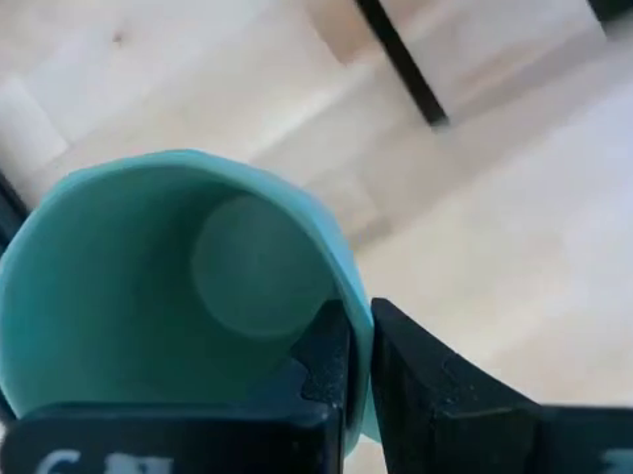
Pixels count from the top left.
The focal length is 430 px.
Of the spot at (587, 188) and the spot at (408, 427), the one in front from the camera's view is the spot at (408, 427).
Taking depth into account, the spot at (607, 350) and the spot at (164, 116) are 29.7 centimetres apart.
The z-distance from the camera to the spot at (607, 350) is 25.9 centimetres.
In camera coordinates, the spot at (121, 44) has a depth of 23.1 centimetres.
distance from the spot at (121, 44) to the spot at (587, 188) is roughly 27.6 centimetres
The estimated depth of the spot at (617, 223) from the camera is 25.1 centimetres.
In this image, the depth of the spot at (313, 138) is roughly 24.0 centimetres.
